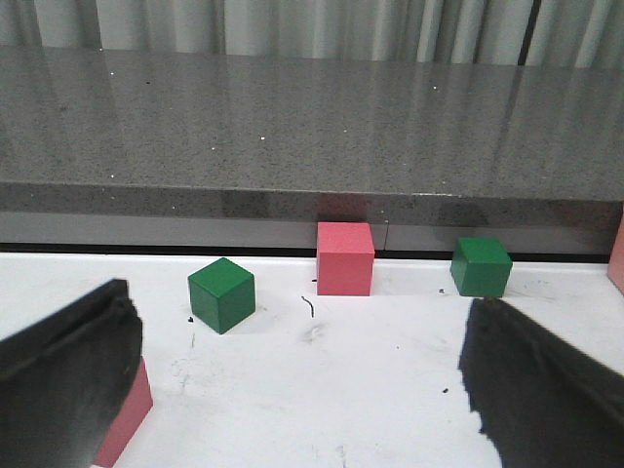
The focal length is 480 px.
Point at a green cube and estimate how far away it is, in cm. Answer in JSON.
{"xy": [221, 290], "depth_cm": 46.0}
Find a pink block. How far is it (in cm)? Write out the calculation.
Position in the image: (345, 251)
Endpoints: (345, 222), (345, 294)
Apparent span = 294 - 222 = 72 px
Real span: about 8.1 cm
Distance = focal length * real span / apparent span = 480 * 8.1 / 72 = 54.0 cm
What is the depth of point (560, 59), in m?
1.096
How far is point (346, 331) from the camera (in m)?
0.486
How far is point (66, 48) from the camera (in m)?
1.061
